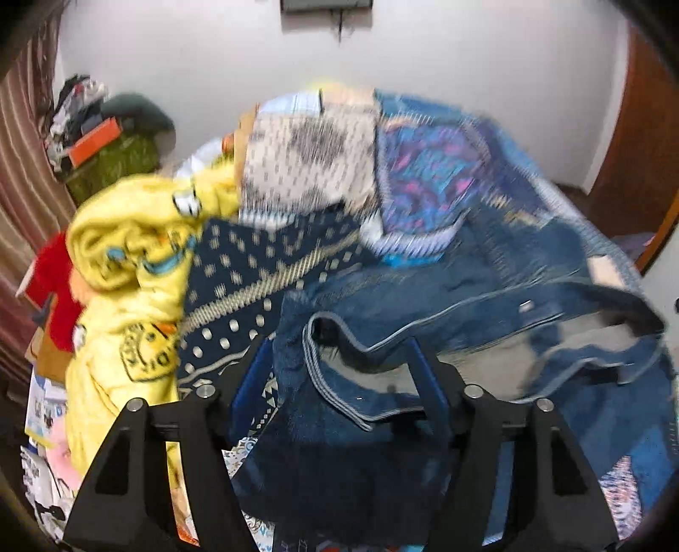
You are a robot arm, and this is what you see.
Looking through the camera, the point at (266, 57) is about 871 mm away.
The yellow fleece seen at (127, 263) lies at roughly 231 mm from the camera.
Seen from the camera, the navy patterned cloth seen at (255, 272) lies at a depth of 254 mm.
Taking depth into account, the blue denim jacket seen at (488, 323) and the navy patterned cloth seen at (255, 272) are 225 mm apart.
